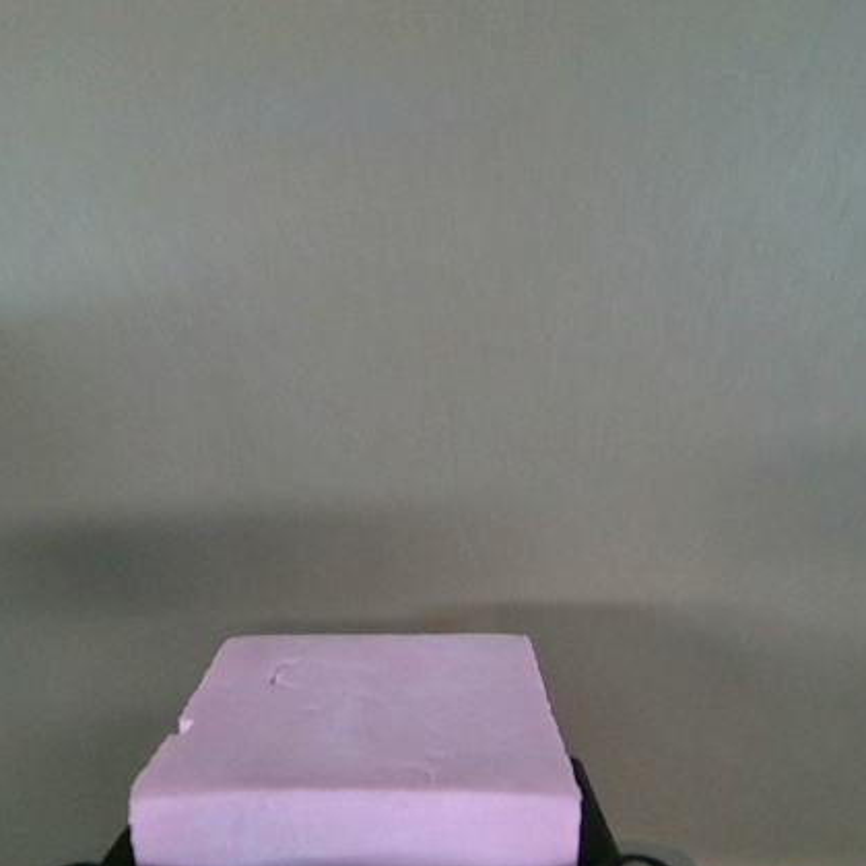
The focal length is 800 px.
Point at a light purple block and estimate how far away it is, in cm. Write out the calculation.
Position in the image: (357, 805)
Edge pixels: (130, 812), (578, 812)
Apparent size = 578 - 130 = 448 px
Actual size ≈ 6.3 cm
Depth = focal length * actual size / apparent size = 800 * 6.3 / 448 = 11.2 cm
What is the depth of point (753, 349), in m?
0.194
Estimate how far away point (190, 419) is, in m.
0.216
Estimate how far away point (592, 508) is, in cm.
20.5
